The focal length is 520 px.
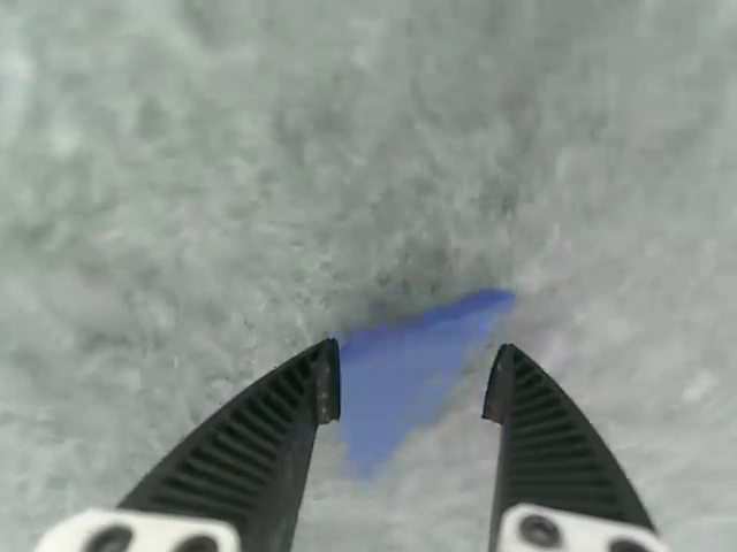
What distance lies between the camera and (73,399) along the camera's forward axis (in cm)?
14.2

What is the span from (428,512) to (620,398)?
64 millimetres

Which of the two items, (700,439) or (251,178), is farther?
(700,439)

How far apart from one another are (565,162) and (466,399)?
67 millimetres

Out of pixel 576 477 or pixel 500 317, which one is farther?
pixel 500 317

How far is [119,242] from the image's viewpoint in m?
0.129

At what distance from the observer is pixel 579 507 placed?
80 millimetres

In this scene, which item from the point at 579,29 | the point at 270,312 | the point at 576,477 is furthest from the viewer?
the point at 270,312

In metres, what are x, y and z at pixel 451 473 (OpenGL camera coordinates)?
(0.021, -0.057, -0.151)

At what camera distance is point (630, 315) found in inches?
5.37

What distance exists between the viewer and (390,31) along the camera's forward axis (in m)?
0.113

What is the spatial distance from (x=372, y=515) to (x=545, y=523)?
91 millimetres

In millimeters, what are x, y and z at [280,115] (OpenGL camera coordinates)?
(-23, 37, -119)

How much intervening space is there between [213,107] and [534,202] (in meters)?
0.079

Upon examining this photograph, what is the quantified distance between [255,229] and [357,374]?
4.7 cm

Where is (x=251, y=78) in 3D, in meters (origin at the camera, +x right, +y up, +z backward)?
(-0.029, 0.044, -0.117)

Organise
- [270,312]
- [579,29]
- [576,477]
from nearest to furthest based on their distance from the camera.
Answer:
[576,477]
[579,29]
[270,312]

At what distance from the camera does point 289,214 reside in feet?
0.416

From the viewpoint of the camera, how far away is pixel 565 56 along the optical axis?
0.381 ft

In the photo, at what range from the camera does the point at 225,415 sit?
9.8 centimetres

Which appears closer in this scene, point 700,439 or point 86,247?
point 86,247

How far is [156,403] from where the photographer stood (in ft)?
0.468

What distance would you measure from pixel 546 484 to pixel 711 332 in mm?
83
